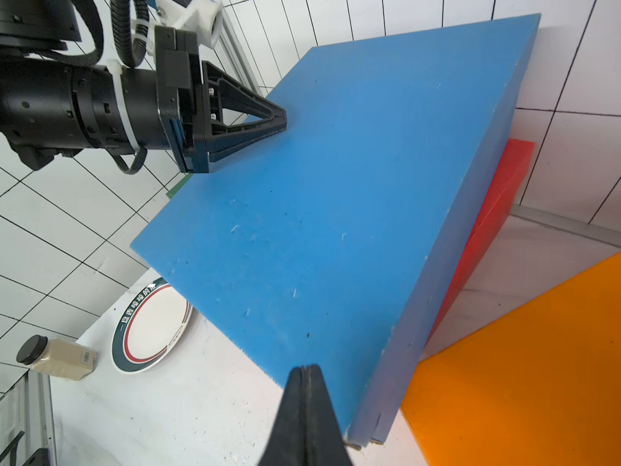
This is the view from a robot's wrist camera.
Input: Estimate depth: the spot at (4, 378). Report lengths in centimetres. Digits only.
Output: 52.8
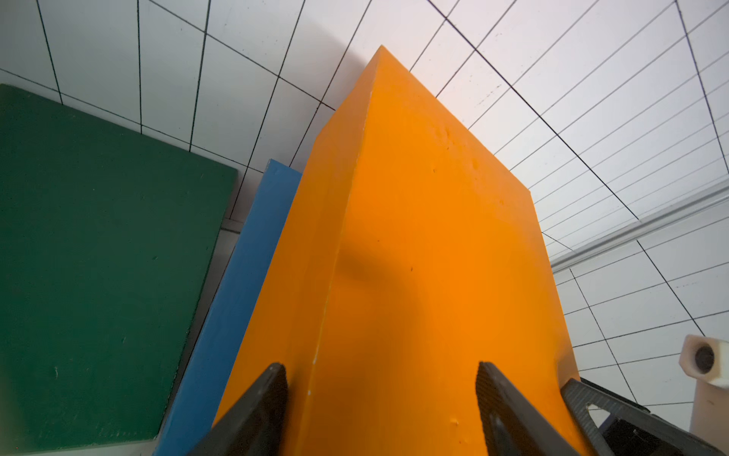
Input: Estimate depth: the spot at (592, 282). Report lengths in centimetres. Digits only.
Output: 69.7
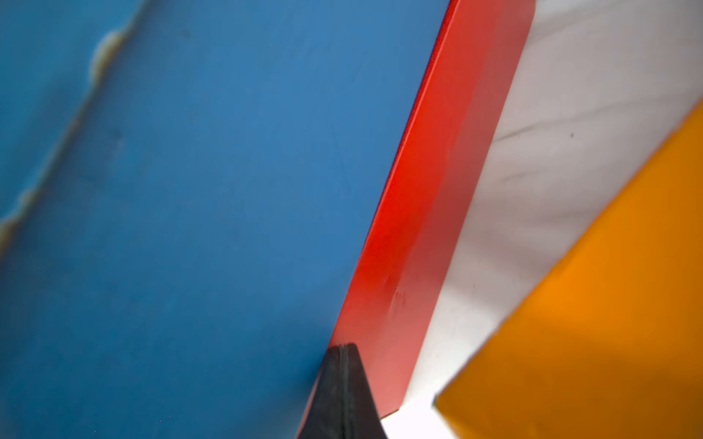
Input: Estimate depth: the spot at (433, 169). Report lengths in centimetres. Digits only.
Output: 12.4
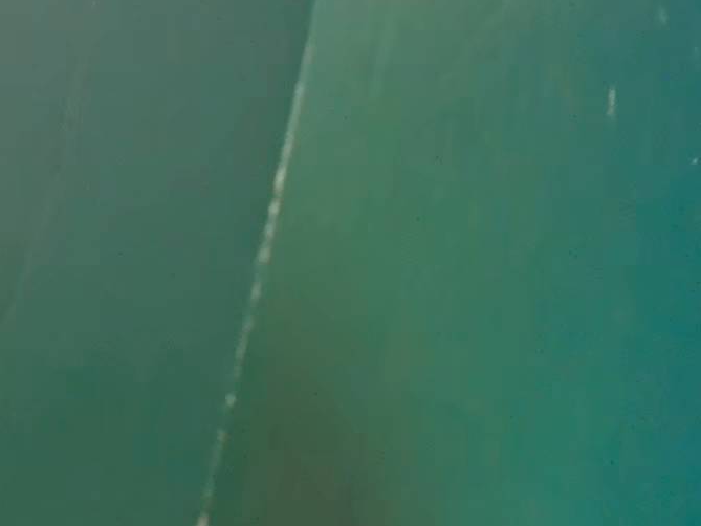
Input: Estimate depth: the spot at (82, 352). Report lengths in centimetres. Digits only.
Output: 7.5
